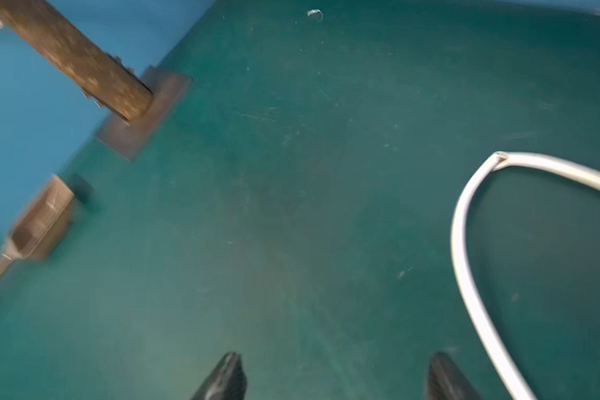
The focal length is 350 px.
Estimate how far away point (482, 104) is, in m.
0.306
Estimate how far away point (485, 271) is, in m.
0.241
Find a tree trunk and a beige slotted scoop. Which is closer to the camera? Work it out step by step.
Tree trunk: at (16, 3), depth ≈ 40.8 cm
Beige slotted scoop: at (37, 231), depth ≈ 50.3 cm
Depths: 40.8 < 50.3
Answer: tree trunk
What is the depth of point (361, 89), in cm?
38.0
